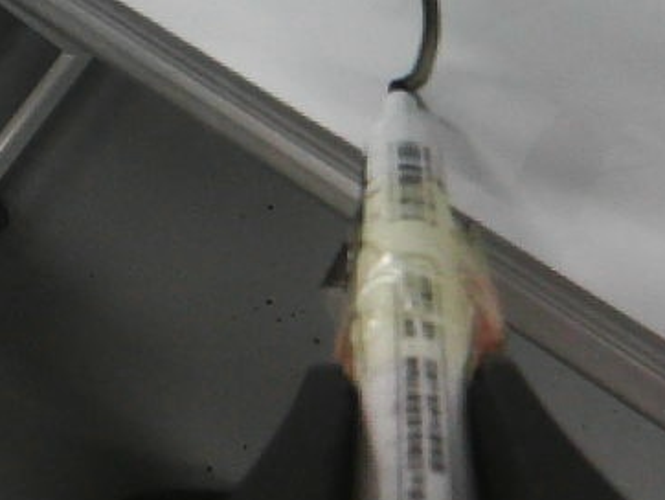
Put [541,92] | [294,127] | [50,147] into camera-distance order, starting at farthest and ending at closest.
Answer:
[50,147]
[294,127]
[541,92]

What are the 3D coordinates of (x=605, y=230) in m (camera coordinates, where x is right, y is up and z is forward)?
(0.050, 0.003, 0.161)

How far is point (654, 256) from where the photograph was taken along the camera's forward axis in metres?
0.157

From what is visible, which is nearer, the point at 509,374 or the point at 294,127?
the point at 509,374

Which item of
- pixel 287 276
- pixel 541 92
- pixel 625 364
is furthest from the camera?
pixel 287 276

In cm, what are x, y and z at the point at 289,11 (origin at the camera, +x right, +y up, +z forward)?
(-0.9, 4.8, 17.9)

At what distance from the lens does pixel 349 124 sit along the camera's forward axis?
0.189 m

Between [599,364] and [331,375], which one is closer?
[331,375]

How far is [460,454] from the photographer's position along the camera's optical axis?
0.318 feet

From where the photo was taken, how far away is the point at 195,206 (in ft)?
3.748

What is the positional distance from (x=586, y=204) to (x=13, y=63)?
1.179 meters

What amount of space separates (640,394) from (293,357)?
908mm

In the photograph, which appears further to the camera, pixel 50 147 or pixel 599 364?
pixel 50 147

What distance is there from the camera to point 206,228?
113.3cm

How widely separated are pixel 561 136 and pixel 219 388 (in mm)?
970

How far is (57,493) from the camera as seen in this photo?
1119 mm

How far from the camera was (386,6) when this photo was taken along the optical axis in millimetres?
161

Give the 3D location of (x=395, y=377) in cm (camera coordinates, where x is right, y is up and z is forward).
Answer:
(0.7, -1.5, 10.5)

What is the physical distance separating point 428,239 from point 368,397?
0.030 metres

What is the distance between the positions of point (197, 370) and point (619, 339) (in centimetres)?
96.0

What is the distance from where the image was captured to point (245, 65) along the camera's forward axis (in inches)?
7.85

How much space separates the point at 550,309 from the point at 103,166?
106.6 centimetres

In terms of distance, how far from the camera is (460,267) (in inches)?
4.89
